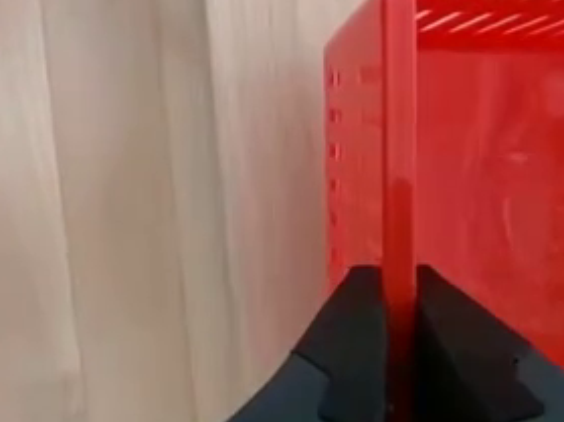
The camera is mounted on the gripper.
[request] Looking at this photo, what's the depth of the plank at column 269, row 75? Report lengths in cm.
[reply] 27 cm
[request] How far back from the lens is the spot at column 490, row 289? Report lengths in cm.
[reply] 21 cm
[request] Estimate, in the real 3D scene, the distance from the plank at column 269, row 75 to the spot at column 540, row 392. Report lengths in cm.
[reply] 22 cm
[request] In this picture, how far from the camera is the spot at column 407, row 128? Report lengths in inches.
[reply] 4 in
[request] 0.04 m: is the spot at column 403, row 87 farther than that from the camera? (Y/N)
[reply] Y
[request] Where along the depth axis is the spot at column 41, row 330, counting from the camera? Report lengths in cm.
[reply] 27 cm
